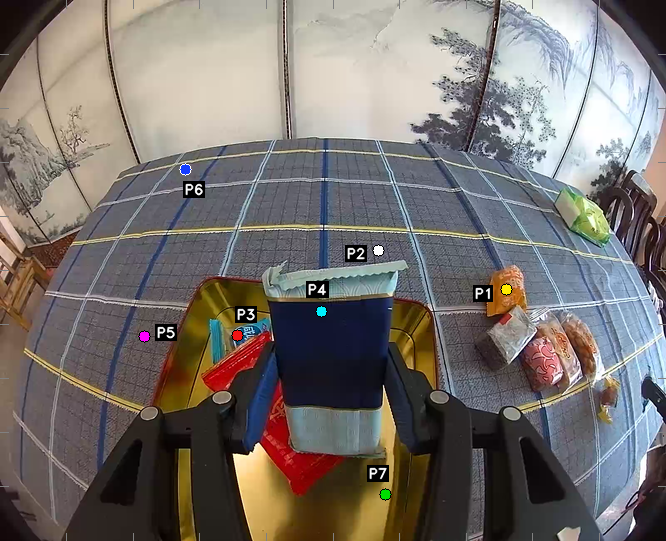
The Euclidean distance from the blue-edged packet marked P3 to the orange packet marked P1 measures 24.9 cm.
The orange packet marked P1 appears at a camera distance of 21.3 cm.
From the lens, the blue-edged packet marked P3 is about 18.0 cm away.
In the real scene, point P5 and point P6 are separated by 34.7 cm, point to point.
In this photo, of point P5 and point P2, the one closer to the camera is point P5.
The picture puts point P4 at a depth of 9.4 cm.
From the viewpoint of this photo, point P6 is 39.7 cm away.
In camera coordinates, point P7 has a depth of 13.6 cm.
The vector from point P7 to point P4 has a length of 15.4 cm.
